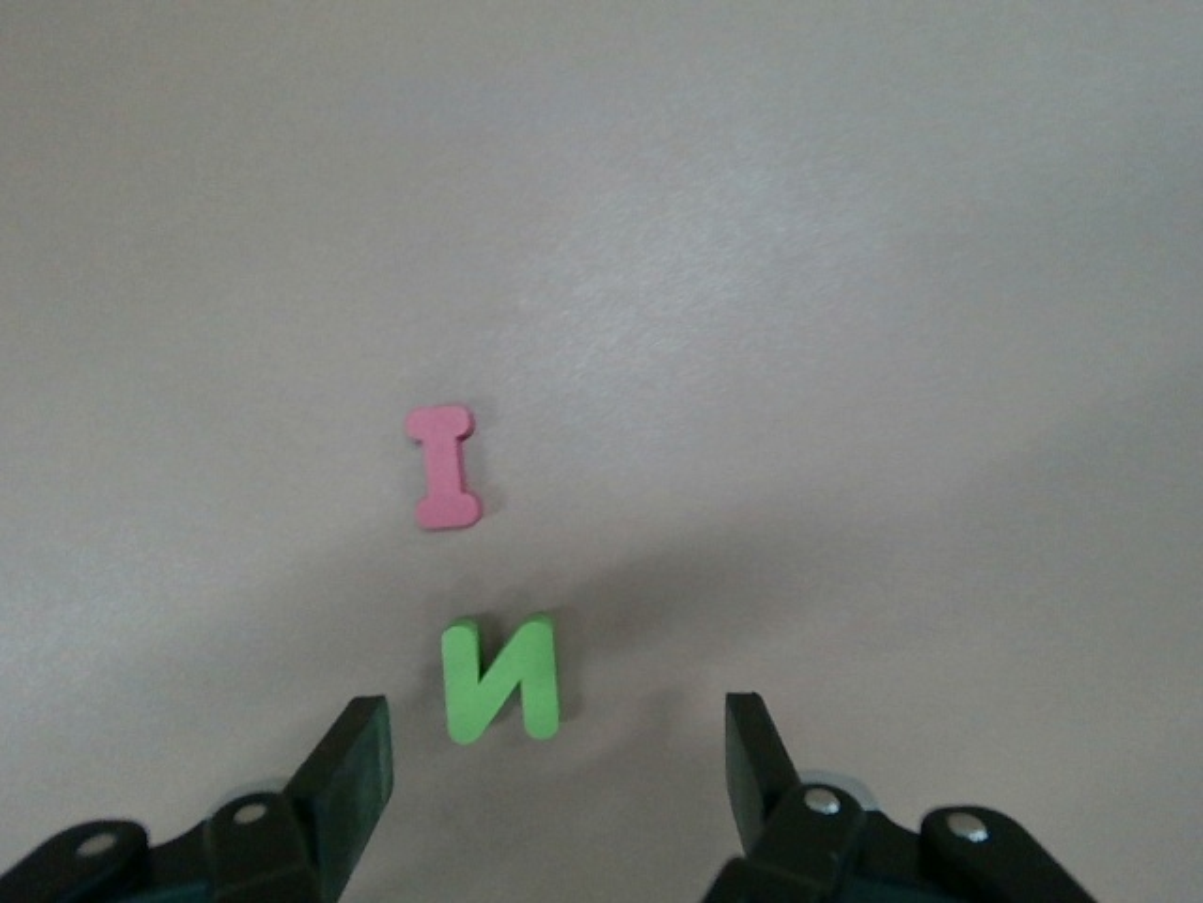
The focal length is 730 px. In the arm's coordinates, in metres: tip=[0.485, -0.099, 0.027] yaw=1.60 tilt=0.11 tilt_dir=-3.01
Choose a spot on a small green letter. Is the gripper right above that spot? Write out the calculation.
Small green letter: at (523, 666)
Spot straight below the gripper: (566, 671)
Offset right in the picture ≈ -0.011 m
Offset up in the picture ≈ 0.003 m
Picture right, in the arm's axes = (cos(yaw), sin(yaw)) = (cos(1.60), sin(1.60)) = (-0.029, 1.000)
Picture up, in the arm's axes = (-sin(yaw), cos(yaw)) = (-1.000, -0.029)
Move = offset right · picture right + offset up · picture up = -0.011 · (-0.029, 1.000) + 0.003 · (-1.000, -0.029) = (-0.003, -0.011) m
New position = tip + move = (0.485, -0.099) + (-0.003, -0.011) = (0.482, -0.110) m
Distance to move = √((-0.003)² + (-0.011)²) = 0.011 m
Lined up (within 0.02 m)? 0.011 < 0.02, so yes
